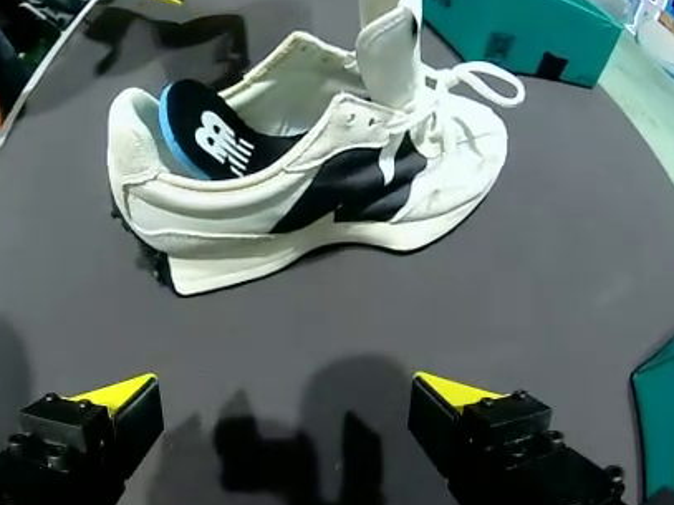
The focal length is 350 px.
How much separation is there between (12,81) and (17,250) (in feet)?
4.691

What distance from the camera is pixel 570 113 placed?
0.384 meters

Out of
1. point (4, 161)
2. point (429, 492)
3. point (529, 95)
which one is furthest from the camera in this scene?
point (529, 95)

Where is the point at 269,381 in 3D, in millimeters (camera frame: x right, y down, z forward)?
(-39, 76, 195)

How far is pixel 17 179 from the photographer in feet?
0.827

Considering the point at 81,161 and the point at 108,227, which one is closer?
the point at 108,227

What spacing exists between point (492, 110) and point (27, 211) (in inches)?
19.71

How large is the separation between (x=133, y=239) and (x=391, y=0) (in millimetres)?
235

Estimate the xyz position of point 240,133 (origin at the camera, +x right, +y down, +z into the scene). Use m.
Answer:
(-0.056, -0.072, 0.196)

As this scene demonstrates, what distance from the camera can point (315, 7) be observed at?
452 mm

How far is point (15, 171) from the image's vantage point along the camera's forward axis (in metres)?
0.258

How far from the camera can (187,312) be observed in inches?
8.25

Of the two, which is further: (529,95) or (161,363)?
(529,95)

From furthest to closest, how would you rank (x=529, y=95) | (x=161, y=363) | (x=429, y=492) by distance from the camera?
(x=529, y=95) → (x=161, y=363) → (x=429, y=492)

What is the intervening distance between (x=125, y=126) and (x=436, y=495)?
0.848 feet

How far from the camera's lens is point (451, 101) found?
0.220 m

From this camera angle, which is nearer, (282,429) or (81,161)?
(282,429)

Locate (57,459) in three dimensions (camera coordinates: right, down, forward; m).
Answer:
(-0.054, 0.043, 0.044)

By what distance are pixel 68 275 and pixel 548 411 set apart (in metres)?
0.294

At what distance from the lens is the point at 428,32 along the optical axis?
0.438m

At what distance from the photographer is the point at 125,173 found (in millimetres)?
142

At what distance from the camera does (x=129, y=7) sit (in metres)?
0.474

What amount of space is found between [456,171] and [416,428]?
6.53 inches
